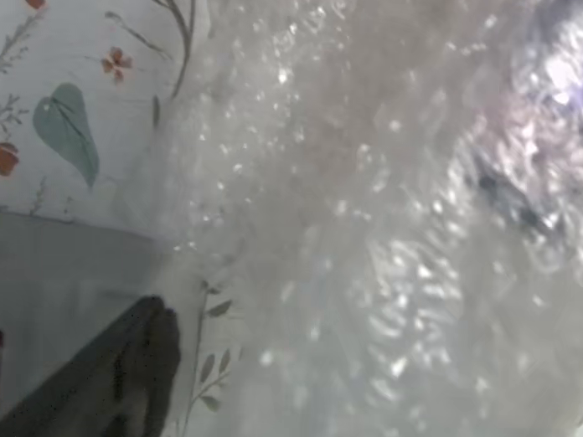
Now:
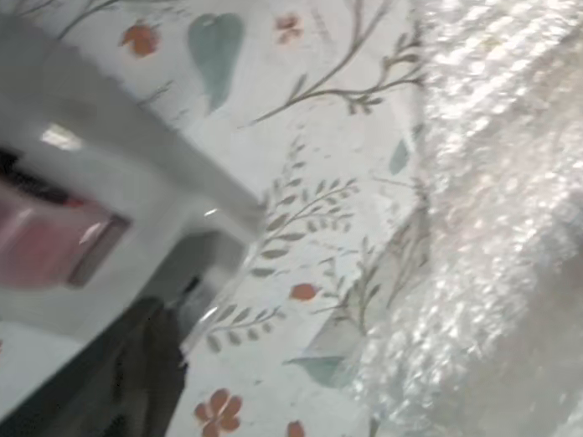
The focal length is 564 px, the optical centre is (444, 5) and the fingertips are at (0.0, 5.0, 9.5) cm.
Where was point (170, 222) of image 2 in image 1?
[43, 316]
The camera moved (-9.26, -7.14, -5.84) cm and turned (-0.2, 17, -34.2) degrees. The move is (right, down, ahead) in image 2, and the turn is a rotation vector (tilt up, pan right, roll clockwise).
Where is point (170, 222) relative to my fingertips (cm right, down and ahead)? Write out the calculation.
Match in image 1: (43, 316)
Lens distortion: small
Without the rotation = (43, 316) rotated by (0.2, -17, 34.2) degrees = (-453, -15)
Disparity in x = -453 − 170 = -623 px
Pixels from centre = -453 − 444 = -897 px
Depth = (focal length × move right − pixels from centre × move ahead) / disparity = (564 × (-9.26) − (-897) × (-5.84)) / (-623) = (-5222.64 − 5238.48) / (-623) = -10461.12 / (-623) = 16.8 cm
Right of the camera ≈ -8.2 cm
Down from the camera ≈ 6.1 cm
Offset = (right, down, depth) − fingertips = (-8.2, 6.1, 16.8) − (0.0, 5.0, 9.5) = (-8.2, 1.1, 7.3) cm
Would closing now pinch that exact spot? no
